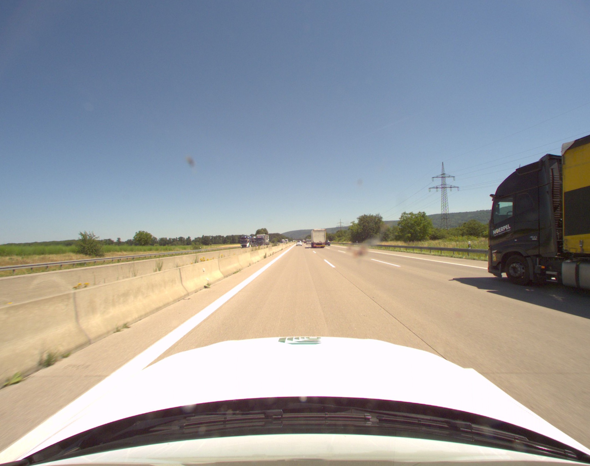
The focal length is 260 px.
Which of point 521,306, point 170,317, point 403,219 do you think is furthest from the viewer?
point 403,219

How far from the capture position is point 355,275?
11173 mm

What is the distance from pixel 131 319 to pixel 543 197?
10873 mm

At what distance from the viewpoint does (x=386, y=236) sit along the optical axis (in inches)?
3079

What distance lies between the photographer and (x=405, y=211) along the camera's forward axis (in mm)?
62619

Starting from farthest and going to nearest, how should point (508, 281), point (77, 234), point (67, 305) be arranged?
point (77, 234) → point (508, 281) → point (67, 305)

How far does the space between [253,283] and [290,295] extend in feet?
8.34

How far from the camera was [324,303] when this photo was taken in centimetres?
627

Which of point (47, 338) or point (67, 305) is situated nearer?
point (47, 338)

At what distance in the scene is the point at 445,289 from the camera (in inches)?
304

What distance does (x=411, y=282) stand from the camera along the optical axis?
910 cm

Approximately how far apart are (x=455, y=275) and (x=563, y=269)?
3.85 metres

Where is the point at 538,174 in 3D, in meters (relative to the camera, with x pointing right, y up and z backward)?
(7.15, 1.68, -7.66)

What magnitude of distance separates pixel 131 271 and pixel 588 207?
522 inches

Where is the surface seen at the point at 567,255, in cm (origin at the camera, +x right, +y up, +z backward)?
(717, -58, -684)

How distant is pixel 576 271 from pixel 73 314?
10.9m

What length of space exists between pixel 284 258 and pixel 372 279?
42.1 feet

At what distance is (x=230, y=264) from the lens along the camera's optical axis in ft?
41.5

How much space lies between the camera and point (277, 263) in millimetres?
17660

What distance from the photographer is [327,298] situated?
6.74 meters

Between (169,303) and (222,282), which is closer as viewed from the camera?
(169,303)

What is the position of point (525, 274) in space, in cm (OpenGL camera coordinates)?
(756, -136, -850)
